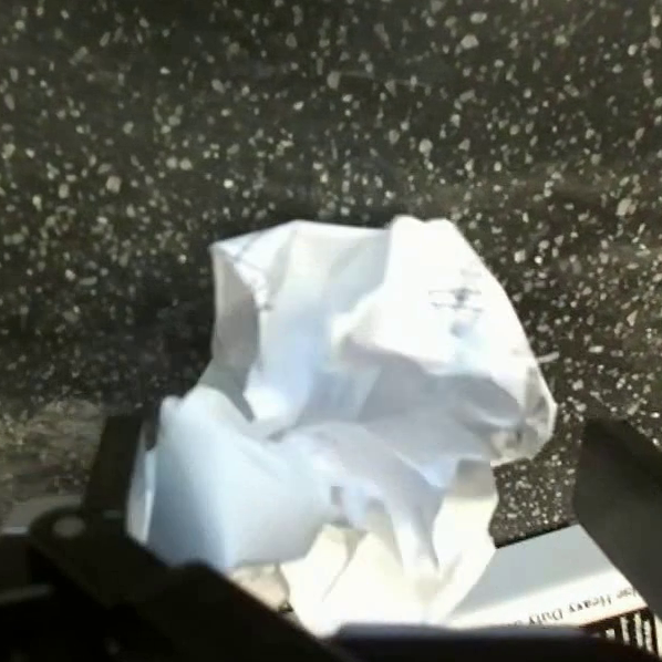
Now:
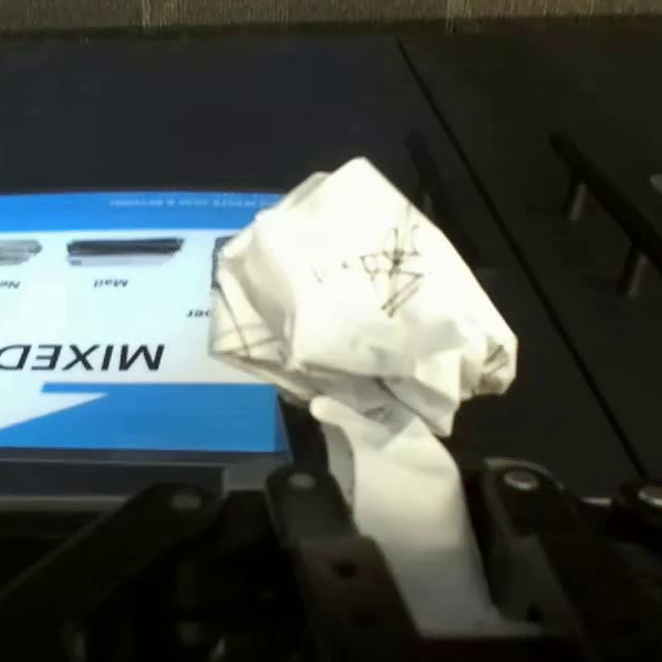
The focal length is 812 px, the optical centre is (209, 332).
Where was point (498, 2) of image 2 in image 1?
out of view
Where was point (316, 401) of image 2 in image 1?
moved
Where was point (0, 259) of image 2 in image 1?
out of view
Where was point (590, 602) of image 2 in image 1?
on the gripper
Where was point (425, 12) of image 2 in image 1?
out of view
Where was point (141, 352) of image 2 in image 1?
out of view
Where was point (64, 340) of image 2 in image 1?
out of view
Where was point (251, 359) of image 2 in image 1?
moved
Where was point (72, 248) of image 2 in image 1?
out of view
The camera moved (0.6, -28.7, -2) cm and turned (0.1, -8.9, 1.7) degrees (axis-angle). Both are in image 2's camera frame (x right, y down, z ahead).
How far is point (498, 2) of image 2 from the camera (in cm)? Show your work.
Same point in image 1: out of view, so can't triangulate
Depth by eye ≈ 79.4 cm
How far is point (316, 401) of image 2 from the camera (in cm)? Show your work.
Same point in image 1: it moved, so can't triangulate
Depth by eye ≈ 15.1 cm
